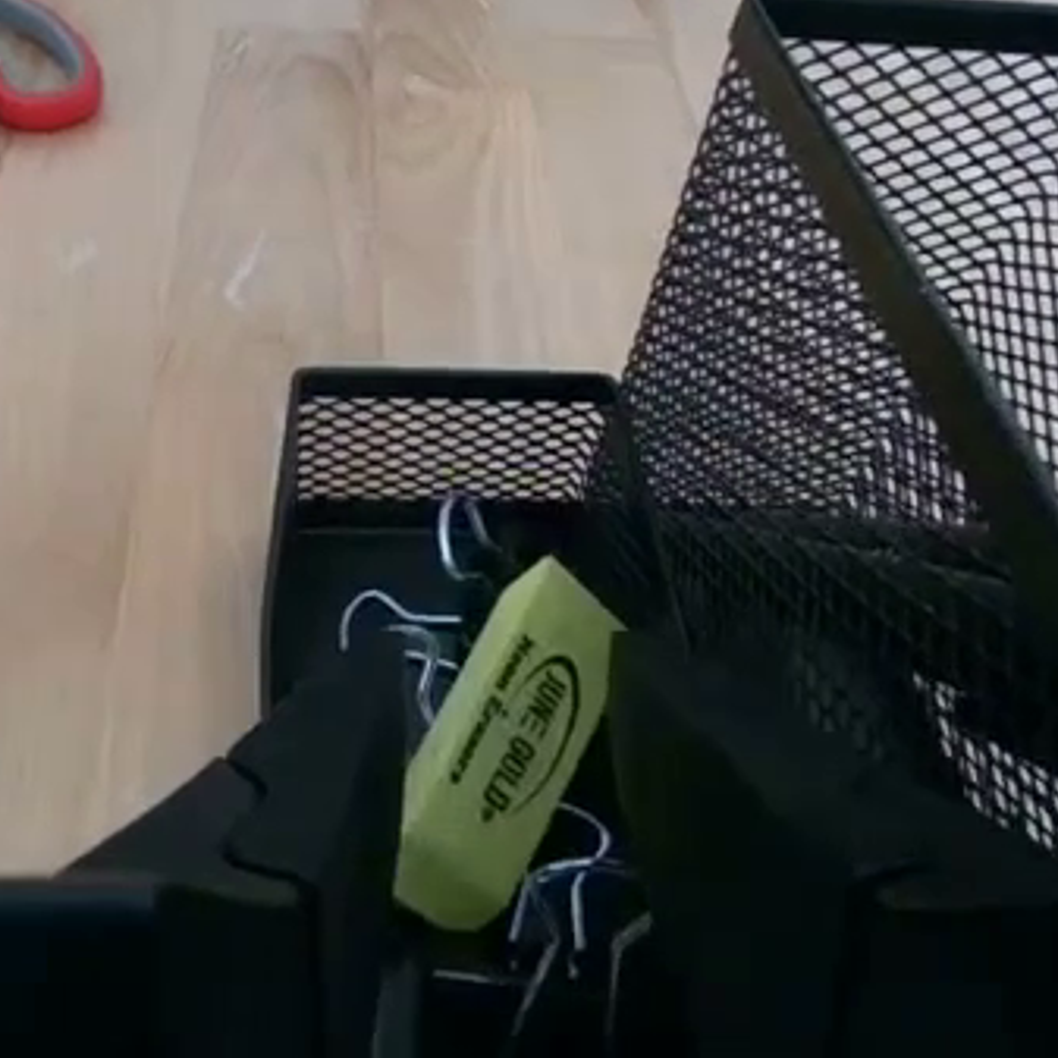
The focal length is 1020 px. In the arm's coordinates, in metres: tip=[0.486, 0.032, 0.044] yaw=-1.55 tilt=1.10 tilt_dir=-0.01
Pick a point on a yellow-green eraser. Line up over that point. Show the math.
Yellow-green eraser: at (500, 742)
Where the gripper would land: (466, 797)
Gap right in the picture ~ 0.004 m
Gap up in the picture ~ 0.008 m
Picture right, in the arm's axes = (cos(yaw), sin(yaw)) = (cos(-1.55), sin(-1.55)) = (0.021, -1.000)
Picture up, in the arm's axes = (-sin(yaw), cos(yaw)) = (1.000, 0.021)
Move = gap right * picture right + gap up * picture up = 0.004 * (0.021, -1.000) + 0.008 * (1.000, 0.021) = (0.008, -0.004) m
Goal = tip + move = (0.486, 0.032) + (0.008, -0.004) = (0.494, 0.028) m
Length of the move = sqrt(0.008**2 + (-0.004)**2) = 0.009 m
Lined up before the move (within 0.02 m)? 0.009 < 0.02, so yes
